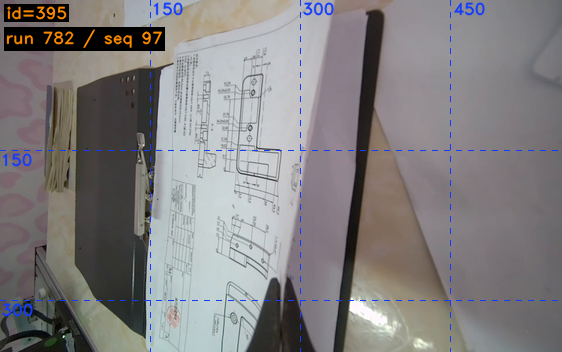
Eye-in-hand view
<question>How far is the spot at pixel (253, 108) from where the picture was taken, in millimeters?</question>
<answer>148 millimetres</answer>
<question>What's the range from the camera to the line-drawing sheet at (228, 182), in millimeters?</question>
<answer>163 millimetres</answer>
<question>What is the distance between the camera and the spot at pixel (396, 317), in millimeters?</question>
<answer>109 millimetres</answer>
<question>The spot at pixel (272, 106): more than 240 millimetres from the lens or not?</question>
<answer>no</answer>
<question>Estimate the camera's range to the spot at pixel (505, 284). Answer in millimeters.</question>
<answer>87 millimetres</answer>
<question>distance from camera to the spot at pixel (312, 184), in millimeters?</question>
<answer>127 millimetres</answer>
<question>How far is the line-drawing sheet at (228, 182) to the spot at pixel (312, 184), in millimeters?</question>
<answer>74 millimetres</answer>
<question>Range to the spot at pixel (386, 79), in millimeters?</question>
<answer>108 millimetres</answer>
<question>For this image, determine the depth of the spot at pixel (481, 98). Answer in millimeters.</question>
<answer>90 millimetres</answer>
